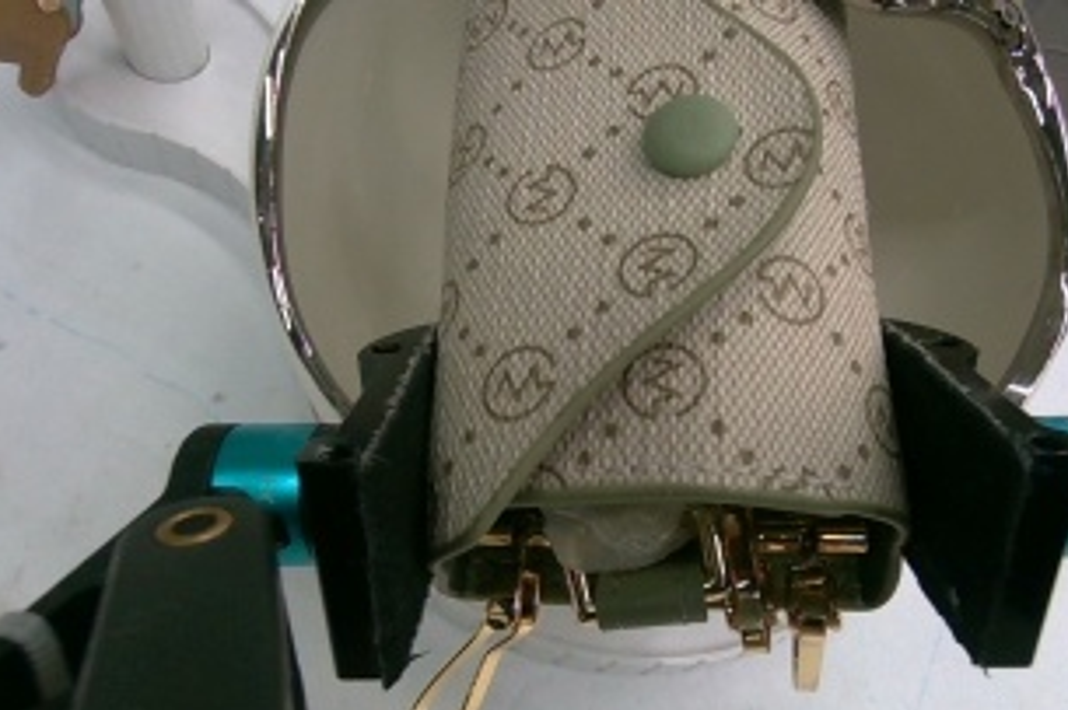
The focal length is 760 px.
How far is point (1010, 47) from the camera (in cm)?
11.5
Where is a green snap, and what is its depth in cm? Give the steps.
Pixel: (688, 138)
Endpoints: (646, 136), (737, 136)
Apparent size = 737 − 646 = 91 px
True size ≈ 1.0 cm
Distance from the camera = focal length × true size ÷ apparent size = 760 × 1.0 ÷ 91 = 8.4 cm
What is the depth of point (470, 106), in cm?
10.0
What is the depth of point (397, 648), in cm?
8.2
